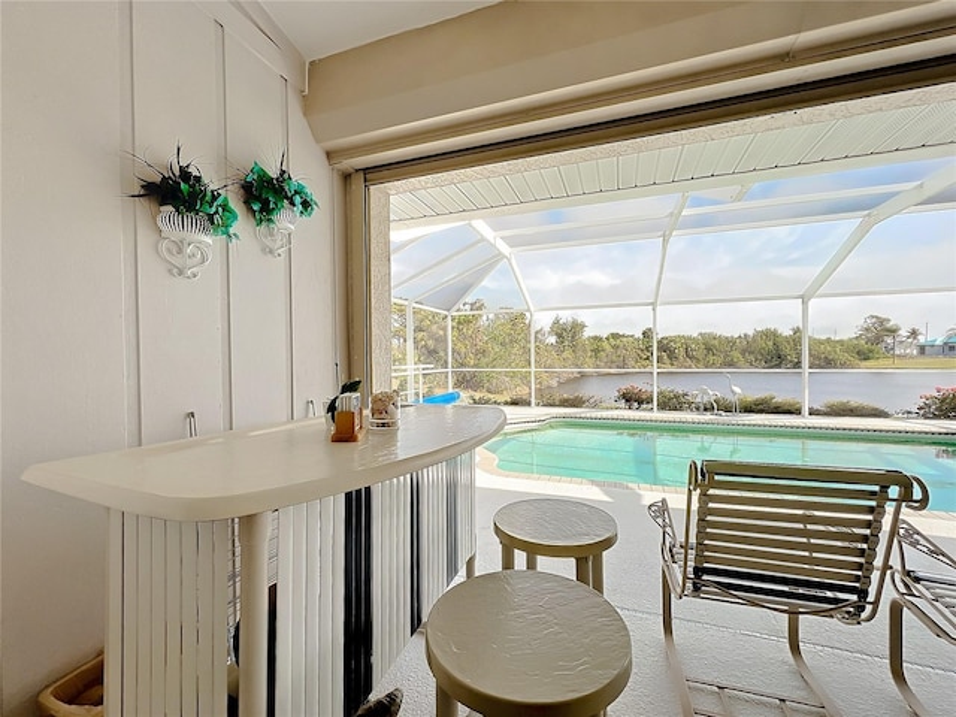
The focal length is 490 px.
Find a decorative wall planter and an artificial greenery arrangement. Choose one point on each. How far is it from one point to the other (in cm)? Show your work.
Decorative wall planter: pixel (187, 214), depth ≈ 141.2 cm
Artificial greenery arrangement: pixel (190, 194), depth ≈ 140.7 cm
Gap in the image plane ≈ 5.5 cm
Depth gap = 141.2 - 140.7 = 0.5 cm
Straight-line distance = √(gap in the image plane² + depth gap²) = √(5.5² + 0.5²) = 5.5 cm
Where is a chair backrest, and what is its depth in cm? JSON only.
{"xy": [795, 535], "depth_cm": 138.2}
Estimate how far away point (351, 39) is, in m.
1.82
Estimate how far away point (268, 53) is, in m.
1.76
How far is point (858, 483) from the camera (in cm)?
129.4
